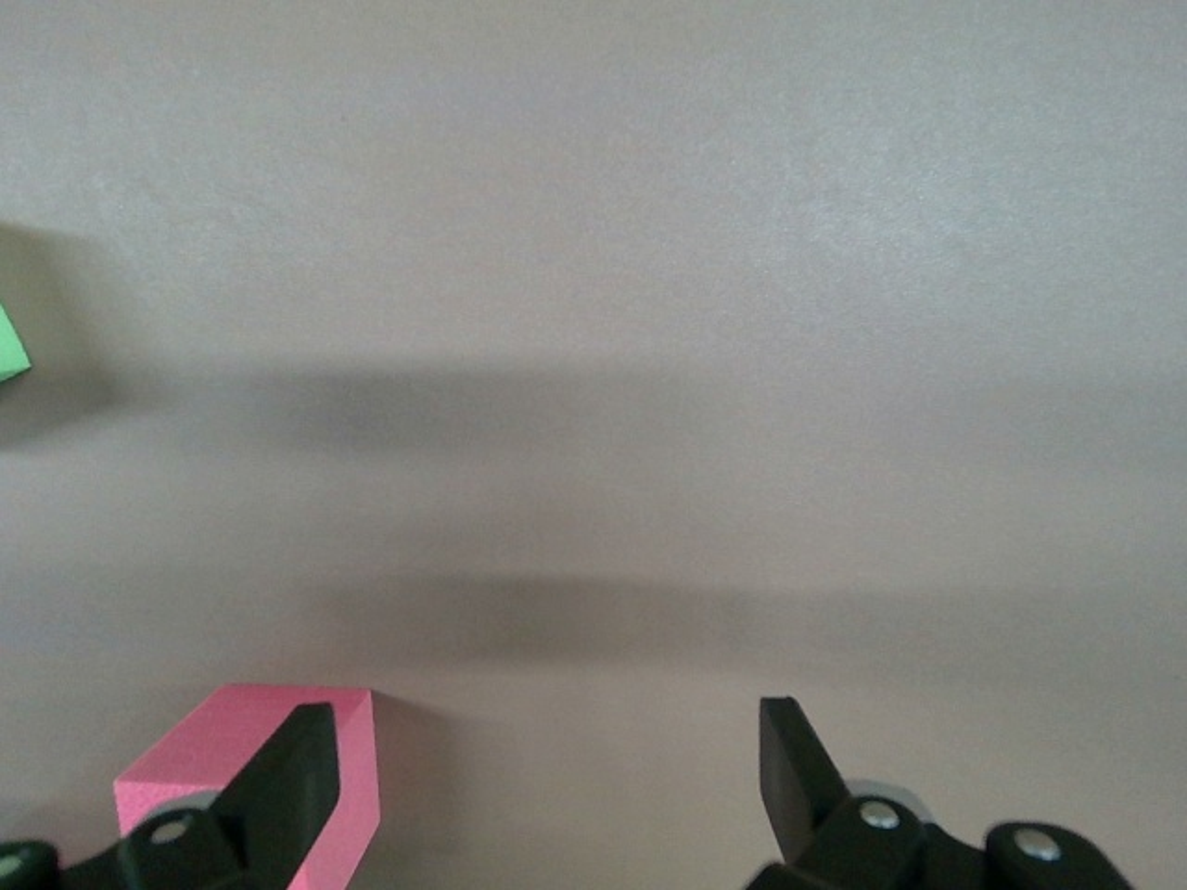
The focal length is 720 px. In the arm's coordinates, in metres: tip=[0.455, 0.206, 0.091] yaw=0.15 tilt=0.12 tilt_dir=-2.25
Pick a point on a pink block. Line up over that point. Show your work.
Pink block: pixel (216, 740)
Spot straight below the gripper: (588, 561)
Offset right in the image ~ -0.125 m
Offset up in the image ~ -0.054 m
Image right, in the arm's axes = (cos(yaw), sin(yaw)) = (cos(0.15), sin(0.15)) = (0.989, 0.149)
Image up, in the arm's axes = (-sin(yaw), cos(yaw)) = (-0.149, 0.989)
Move = offset right * image right + offset up * image up = -0.125 * (0.989, 0.149) + (-0.054) * (-0.149, 0.989) = (-0.116, -0.072) m
New position = tip + move = (0.455, 0.206) + (-0.116, -0.072) = (0.339, 0.134) m
Length of the move = sqrt((-0.116)**2 + (-0.072)**2) = 0.137 m
Lined up already (within 0.02 m)? 0.137 >= 0.02, so no
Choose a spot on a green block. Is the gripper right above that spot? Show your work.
Green block: pixel (13, 360)
Spot straight below the gripper: (588, 561)
Offset right in the image ~ -0.203 m
Offset up in the image ~ 0.075 m
Image right, in the arm's axes = (cos(yaw), sin(yaw)) = (cos(0.15), sin(0.15)) = (0.989, 0.149)
Image up, in the arm's axes = (-sin(yaw), cos(yaw)) = (-0.149, 0.989)
Move = offset right * image right + offset up * image up = -0.203 * (0.989, 0.149) + 0.075 * (-0.149, 0.989) = (-0.212, 0.044) m
New position = tip + move = (0.455, 0.206) + (-0.212, 0.044) = (0.243, 0.250) m
Length of the move = sqrt((-0.212)**2 + 0.044**2) = 0.217 m
Lined up (within 0.02 m)? 0.217 >= 0.02, so no
